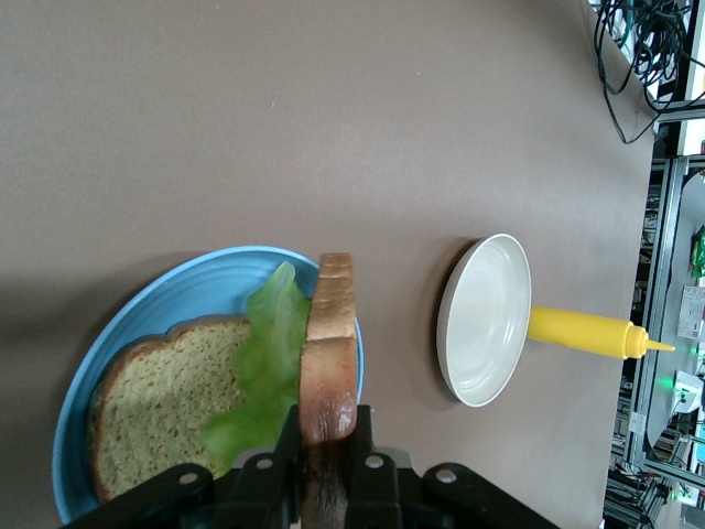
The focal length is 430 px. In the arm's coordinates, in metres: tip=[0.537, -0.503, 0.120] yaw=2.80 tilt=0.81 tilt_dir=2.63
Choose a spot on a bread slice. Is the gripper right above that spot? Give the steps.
Bread slice: pixel (165, 385)
Spot straight below the gripper: (192, 351)
Offset right in the image: about -0.017 m
Offset up in the image: about -0.015 m
Image right, in the arm's axes = (cos(yaw), sin(yaw)) = (cos(2.80), sin(2.80)) = (-0.942, 0.335)
Image up, in the arm's axes = (-sin(yaw), cos(yaw)) = (-0.335, -0.942)
Move = offset right * image right + offset up * image up = -0.017 * (-0.942, 0.335) + (-0.015) * (-0.335, -0.942) = (0.021, 0.008) m
Goal = tip + move = (0.537, -0.503) + (0.021, 0.008) = (0.558, -0.495) m
Length of the move = sqrt(0.021^2 + 0.008^2) = 0.022 m
Lined up (within 0.02 m)? 0.022 >= 0.02, so no
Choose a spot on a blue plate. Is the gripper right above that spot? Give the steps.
Blue plate: pixel (214, 283)
Spot straight below the gripper: (192, 351)
Offset right in the image: about 0.018 m
Offset up in the image: about 0.035 m
Image right, in the arm's axes = (cos(yaw), sin(yaw)) = (cos(2.80), sin(2.80)) = (-0.942, 0.335)
Image up, in the arm's axes = (-sin(yaw), cos(yaw)) = (-0.335, -0.942)
Move = offset right * image right + offset up * image up = 0.018 * (-0.942, 0.335) + 0.035 * (-0.335, -0.942) = (-0.029, -0.027) m
Goal = tip + move = (0.537, -0.503) + (-0.029, -0.027) = (0.508, -0.530) m
Length of the move = sqrt((-0.029)^2 + (-0.027)^2) = 0.040 m
Lined up (within 0.02 m)? 0.040 >= 0.02, so no
